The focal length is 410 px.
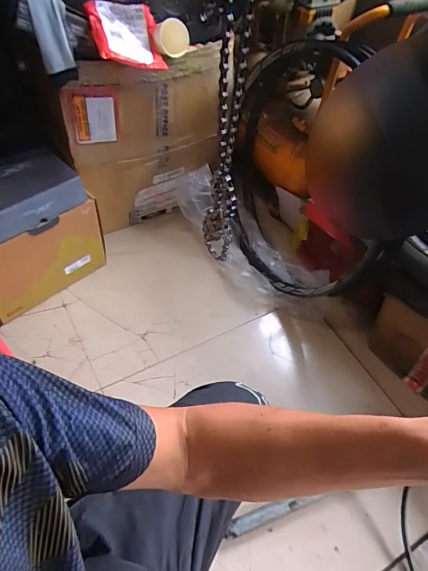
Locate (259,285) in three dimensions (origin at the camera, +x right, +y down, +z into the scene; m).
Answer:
(0.125, -0.001, 1.120)

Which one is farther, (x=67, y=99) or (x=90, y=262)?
(x=90, y=262)

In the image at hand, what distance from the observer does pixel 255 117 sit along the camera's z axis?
1.20 metres

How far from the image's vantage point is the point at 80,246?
3.494 feet

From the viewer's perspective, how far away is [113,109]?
0.93m

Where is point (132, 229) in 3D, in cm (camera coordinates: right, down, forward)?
(-25.2, -17.4, 128.5)

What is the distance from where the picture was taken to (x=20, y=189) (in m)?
0.89

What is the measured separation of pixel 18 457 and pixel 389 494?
2.767ft

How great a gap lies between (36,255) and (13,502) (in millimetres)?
786

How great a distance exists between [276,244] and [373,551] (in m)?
0.90

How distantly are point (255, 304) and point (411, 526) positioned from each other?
606 mm

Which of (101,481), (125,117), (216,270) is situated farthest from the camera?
(216,270)

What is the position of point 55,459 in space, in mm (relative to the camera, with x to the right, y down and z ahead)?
(-108, 119, 282)

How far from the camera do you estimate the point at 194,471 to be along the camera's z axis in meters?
0.37

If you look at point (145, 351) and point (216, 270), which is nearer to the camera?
point (145, 351)

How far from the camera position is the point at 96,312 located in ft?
3.55

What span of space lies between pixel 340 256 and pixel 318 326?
0.22m

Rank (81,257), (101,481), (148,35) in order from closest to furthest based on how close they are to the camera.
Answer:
1. (101,481)
2. (148,35)
3. (81,257)

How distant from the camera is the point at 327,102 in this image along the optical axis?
41.12 inches

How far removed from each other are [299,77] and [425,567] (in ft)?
3.83

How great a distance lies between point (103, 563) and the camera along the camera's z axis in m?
0.45

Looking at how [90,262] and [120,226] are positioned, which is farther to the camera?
[120,226]

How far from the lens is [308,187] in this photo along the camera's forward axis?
1.21m
